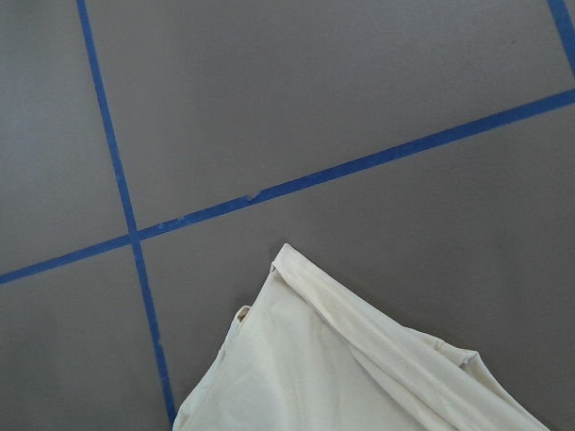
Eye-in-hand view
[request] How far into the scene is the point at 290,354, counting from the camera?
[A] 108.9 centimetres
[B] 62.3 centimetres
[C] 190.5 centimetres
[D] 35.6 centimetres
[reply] D
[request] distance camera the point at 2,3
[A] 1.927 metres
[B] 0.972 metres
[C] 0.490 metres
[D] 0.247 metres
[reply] C
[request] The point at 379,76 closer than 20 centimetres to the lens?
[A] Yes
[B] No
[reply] B
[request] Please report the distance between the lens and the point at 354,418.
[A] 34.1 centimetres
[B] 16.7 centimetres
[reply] A
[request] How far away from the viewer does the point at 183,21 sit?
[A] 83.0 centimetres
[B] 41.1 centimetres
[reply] B
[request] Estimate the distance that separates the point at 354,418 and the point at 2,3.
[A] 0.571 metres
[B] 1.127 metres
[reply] A
